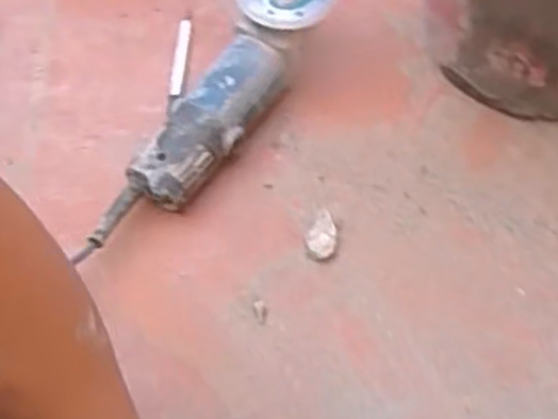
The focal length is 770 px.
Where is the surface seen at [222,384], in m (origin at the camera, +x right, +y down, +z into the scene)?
(-0.045, 0.142, 0.631)

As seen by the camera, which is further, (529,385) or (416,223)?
(416,223)

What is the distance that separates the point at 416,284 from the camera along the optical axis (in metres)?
0.669

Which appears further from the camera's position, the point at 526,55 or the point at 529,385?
the point at 526,55

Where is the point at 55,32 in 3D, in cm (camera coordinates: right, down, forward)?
(-23.0, -18.4, 84.0)

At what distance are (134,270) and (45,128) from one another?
0.633 ft

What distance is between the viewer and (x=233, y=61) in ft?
2.415

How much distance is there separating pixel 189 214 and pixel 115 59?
0.689ft

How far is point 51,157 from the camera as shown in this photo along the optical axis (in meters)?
0.762

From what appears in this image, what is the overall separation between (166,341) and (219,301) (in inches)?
2.24

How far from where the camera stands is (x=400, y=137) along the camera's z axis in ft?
2.478

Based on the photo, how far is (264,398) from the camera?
24.63 inches

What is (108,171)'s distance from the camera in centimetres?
75.2

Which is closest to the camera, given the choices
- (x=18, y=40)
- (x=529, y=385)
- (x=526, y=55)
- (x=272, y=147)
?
(x=529, y=385)

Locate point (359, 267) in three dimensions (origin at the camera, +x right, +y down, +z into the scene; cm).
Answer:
(7.2, 5.2, 68.0)

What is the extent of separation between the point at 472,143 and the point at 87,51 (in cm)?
40.7

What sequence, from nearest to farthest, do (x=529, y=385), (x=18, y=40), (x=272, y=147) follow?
(x=529, y=385) → (x=272, y=147) → (x=18, y=40)

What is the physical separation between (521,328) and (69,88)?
0.496 meters

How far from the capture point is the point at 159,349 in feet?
2.102

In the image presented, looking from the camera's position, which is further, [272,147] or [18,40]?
[18,40]

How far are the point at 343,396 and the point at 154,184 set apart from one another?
0.793 ft

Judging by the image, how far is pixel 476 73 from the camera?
739 millimetres

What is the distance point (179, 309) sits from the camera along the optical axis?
26.06 inches
